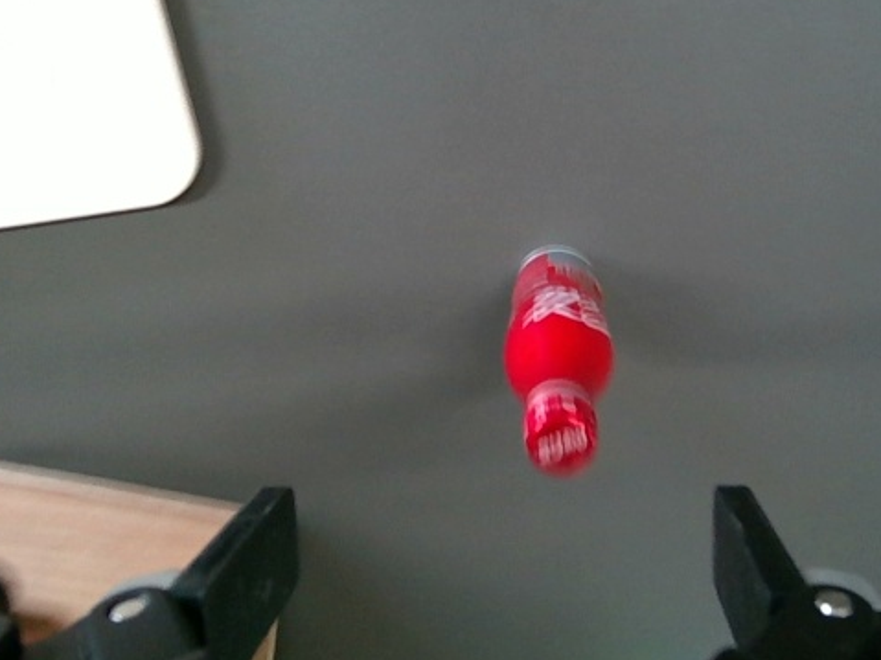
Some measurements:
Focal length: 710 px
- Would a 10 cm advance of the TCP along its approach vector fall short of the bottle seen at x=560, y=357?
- yep
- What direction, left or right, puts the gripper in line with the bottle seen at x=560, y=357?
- right
